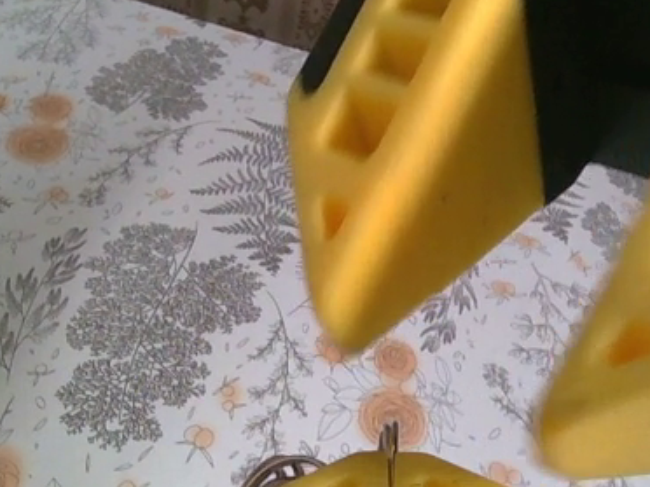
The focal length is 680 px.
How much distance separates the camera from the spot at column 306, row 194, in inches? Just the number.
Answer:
3.9
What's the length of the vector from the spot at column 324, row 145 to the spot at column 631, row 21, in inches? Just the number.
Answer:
2.4
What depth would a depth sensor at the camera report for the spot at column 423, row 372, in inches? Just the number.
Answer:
16.2
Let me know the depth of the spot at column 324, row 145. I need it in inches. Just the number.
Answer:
4.0
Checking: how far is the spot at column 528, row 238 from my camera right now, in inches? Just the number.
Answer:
20.1
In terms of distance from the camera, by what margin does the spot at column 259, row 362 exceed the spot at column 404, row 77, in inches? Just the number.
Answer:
11.5
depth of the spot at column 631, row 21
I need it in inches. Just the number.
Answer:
4.6
